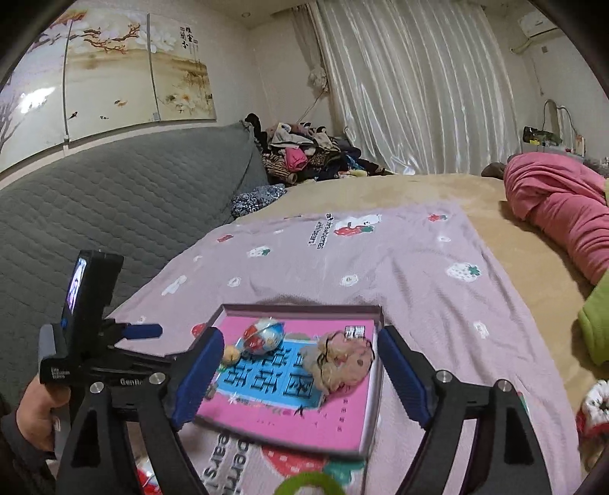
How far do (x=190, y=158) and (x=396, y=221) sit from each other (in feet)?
3.313

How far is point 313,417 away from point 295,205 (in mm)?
994

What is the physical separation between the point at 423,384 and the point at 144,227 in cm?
96.0

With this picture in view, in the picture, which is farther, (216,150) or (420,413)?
(216,150)

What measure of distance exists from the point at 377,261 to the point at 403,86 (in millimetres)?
2263

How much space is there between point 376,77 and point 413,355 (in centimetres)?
255.4

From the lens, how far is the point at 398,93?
5.556ft

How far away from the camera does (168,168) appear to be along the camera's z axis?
87.4cm

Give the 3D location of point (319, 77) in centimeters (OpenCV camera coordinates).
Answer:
(17.7, -199.2, 186.3)

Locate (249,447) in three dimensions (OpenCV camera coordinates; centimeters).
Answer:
(-6.4, 22.0, 21.6)

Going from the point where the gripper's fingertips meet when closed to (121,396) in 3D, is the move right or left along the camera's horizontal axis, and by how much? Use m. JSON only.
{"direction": "left", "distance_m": 0.070}

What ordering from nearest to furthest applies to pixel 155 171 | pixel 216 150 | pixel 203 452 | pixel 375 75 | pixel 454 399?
1. pixel 454 399
2. pixel 203 452
3. pixel 155 171
4. pixel 216 150
5. pixel 375 75

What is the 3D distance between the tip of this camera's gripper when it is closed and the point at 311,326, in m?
0.259

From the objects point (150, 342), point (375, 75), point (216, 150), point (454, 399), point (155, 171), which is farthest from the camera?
point (375, 75)

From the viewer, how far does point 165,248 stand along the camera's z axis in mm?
831

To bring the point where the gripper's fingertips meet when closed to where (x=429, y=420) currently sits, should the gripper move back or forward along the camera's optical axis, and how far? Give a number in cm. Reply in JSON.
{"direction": "back", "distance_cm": 7.0}

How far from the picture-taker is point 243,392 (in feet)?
0.955

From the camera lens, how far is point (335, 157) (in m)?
1.690

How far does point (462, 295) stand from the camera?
0.337m

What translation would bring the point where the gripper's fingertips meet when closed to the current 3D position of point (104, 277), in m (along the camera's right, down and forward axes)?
(-0.140, -0.029, -0.009)

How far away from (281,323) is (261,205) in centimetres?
98.5

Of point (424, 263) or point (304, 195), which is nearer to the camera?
point (424, 263)

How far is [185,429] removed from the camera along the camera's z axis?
0.789ft

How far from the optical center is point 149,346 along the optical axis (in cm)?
39.8

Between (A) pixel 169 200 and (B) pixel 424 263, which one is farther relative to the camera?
(A) pixel 169 200

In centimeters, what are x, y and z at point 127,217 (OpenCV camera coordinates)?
(-65.0, -17.9, 67.7)

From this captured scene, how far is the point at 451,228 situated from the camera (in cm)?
54.4
